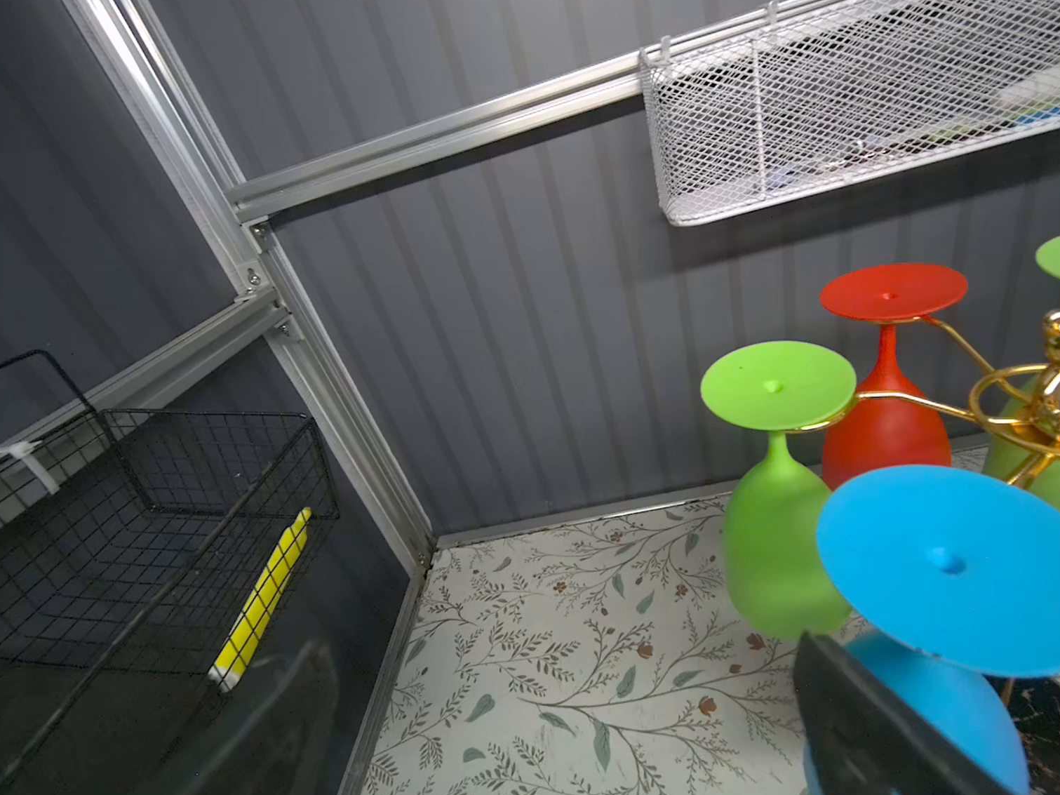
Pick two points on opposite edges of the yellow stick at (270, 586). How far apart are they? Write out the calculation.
Real size ≈ 11.5 cm
Opposite edges: (218, 686), (311, 511)
Size in pixels = √((311 - 218)² + (686 - 511)²) = 198 px
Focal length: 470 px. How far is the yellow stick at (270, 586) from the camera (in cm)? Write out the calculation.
Depth = focal length · real size / size in pixels = 470 · 11.5 / 198 = 27.3 cm
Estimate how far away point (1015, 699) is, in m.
0.35
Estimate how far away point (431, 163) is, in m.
0.47
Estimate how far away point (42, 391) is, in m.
0.32
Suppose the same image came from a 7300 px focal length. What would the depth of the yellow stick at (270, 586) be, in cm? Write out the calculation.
Depth = focal length · real size / size in pixels = 7300 · 11.5 / 198 = 424.0 cm
